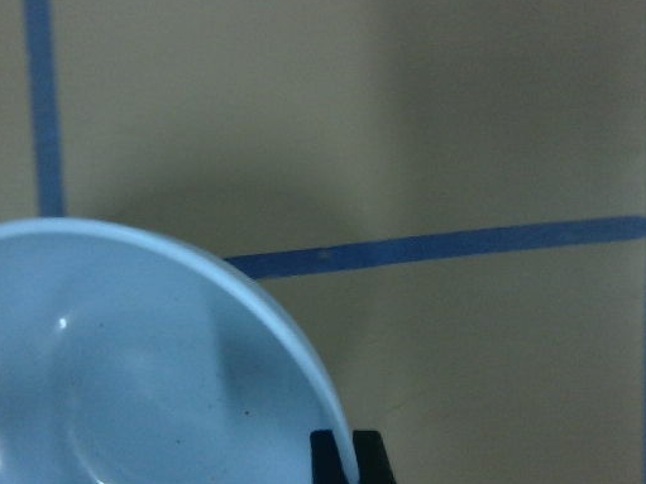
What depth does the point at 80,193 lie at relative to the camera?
220mm

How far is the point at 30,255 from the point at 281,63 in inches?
4.62

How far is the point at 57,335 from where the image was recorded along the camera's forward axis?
182 mm

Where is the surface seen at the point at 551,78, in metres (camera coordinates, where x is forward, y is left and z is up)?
(0.241, -0.092, 0.065)

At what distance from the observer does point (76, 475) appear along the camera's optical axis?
7.41 inches

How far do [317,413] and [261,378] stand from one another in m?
0.022

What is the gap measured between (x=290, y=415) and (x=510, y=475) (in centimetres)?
11.7

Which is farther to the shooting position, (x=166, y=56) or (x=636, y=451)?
(x=636, y=451)

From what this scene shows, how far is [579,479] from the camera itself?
25.1cm

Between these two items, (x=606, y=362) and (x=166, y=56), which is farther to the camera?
(x=606, y=362)

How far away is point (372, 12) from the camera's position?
231mm

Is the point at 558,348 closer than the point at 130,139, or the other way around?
the point at 130,139

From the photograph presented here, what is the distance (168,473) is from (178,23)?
0.535ft

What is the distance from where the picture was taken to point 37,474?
7.20 inches

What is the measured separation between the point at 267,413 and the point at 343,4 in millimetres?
155

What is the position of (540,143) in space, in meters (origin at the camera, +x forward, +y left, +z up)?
(0.241, -0.088, 0.040)

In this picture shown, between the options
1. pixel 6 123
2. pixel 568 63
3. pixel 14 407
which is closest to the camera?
pixel 14 407

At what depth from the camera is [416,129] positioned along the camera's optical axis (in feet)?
0.771

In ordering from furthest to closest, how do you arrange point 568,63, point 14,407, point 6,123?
point 568,63 → point 6,123 → point 14,407

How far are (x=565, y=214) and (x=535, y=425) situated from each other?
0.291 ft

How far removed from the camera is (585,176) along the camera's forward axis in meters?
0.244

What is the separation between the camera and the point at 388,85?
23.3 cm

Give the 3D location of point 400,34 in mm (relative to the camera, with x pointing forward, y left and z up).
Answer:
(232, -30, 81)
